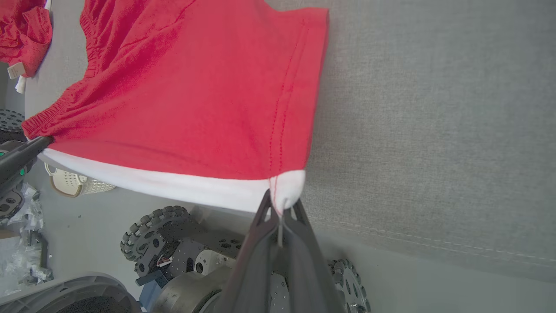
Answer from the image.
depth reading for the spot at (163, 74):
207 mm.
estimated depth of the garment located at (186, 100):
192 mm.
